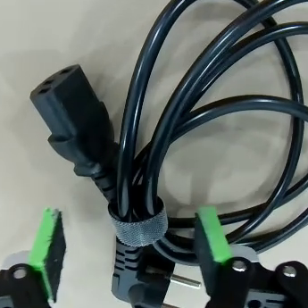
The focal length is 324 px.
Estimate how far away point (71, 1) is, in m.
0.119
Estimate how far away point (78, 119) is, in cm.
11.6
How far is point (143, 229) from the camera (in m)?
0.131
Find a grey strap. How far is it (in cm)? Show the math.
Position in the image: (138, 224)
Edges: (115, 230), (167, 225)
Span in pixels = √((167 − 115)² + (230 − 225)²) = 52 px
Physical span ≈ 2.2 cm
Depth = focal length × physical span / span in pixels = 324 × 2.2 / 52 = 13.7 cm
